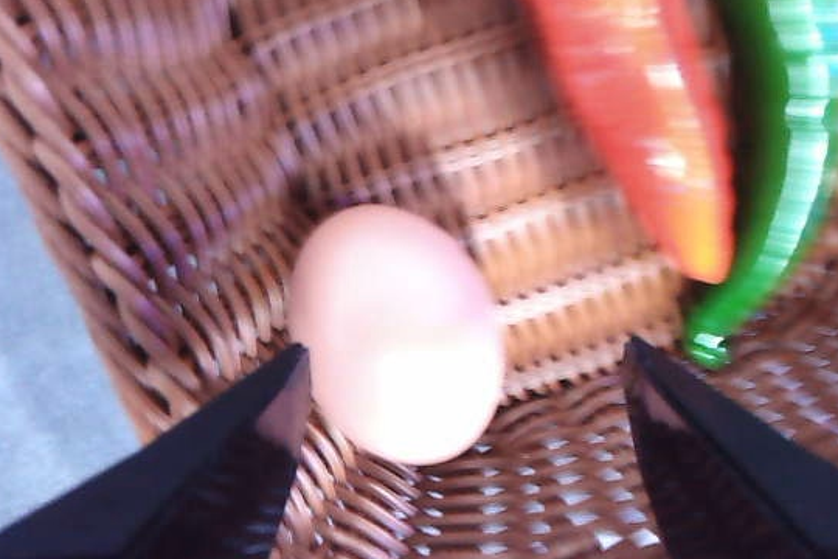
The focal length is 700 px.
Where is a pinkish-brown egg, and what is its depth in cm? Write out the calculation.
Location: (393, 317)
Endpoints: (350, 208), (446, 459)
Span in the image = sqrt((446 - 350)^2 + (459 - 208)^2) = 269 px
Real span: about 5.8 cm
Depth = focal length * real span / span in the image = 700 * 5.8 / 269 = 15.1 cm
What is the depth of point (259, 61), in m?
0.169
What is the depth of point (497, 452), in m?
0.188
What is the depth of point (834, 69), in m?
0.151
